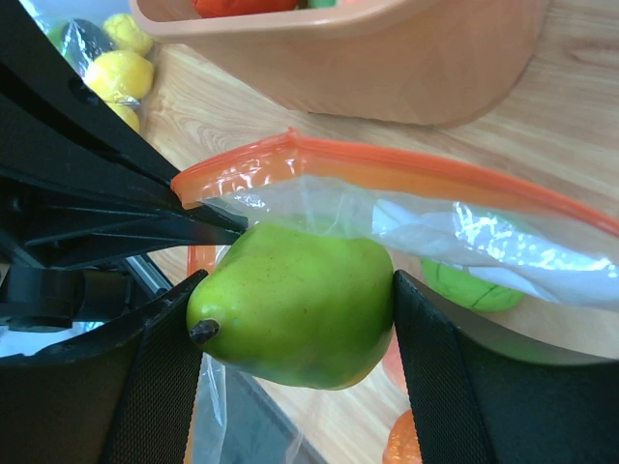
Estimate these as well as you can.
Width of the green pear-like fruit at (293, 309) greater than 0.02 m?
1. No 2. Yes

2. Yes

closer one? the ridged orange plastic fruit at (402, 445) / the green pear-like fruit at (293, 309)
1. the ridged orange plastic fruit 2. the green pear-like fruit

2. the green pear-like fruit

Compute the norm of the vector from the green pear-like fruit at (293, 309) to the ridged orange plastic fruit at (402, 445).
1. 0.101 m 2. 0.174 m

2. 0.174 m

